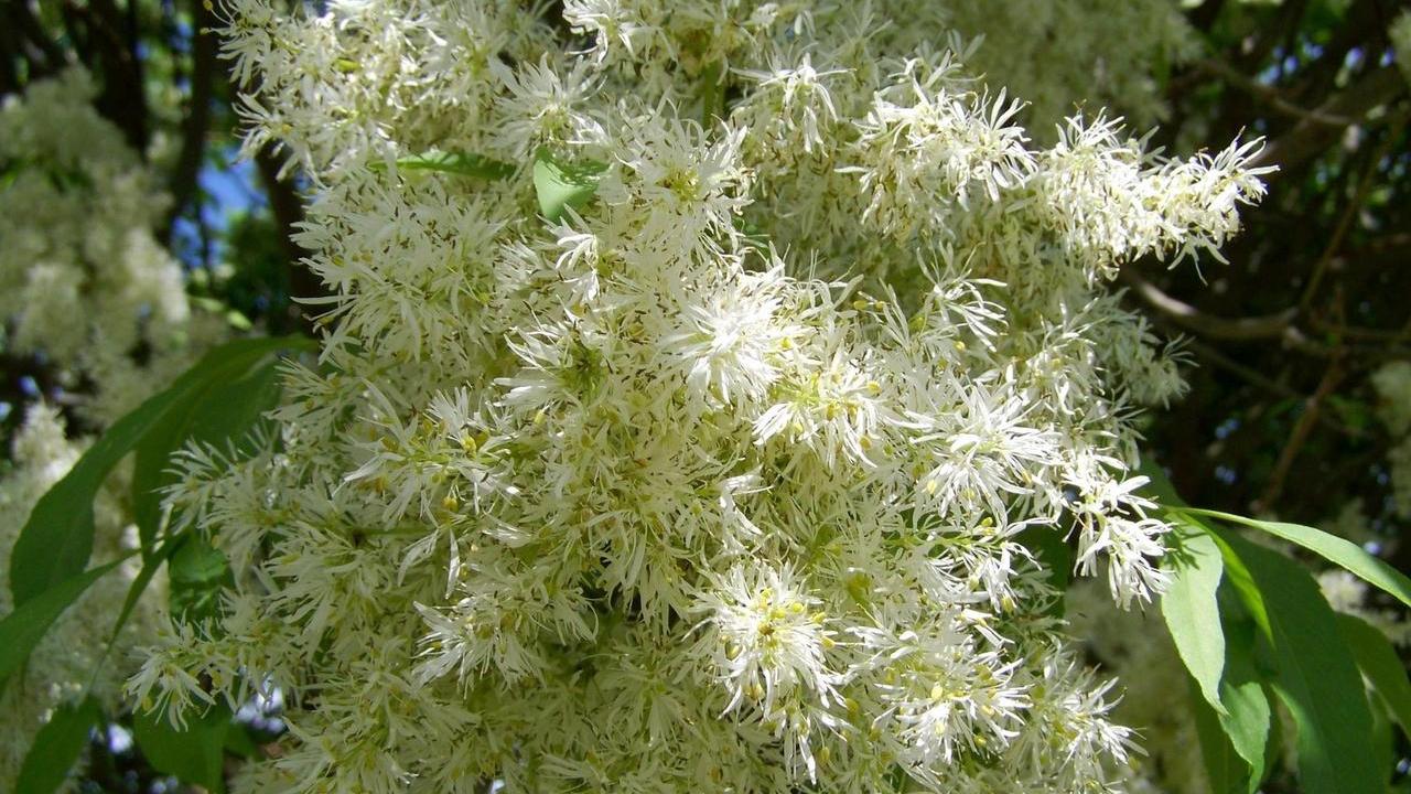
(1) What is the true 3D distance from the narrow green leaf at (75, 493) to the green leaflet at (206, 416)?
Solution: 3.1 cm
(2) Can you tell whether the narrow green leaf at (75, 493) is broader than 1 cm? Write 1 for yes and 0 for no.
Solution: 1
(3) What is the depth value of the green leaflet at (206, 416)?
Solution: 41.4 cm
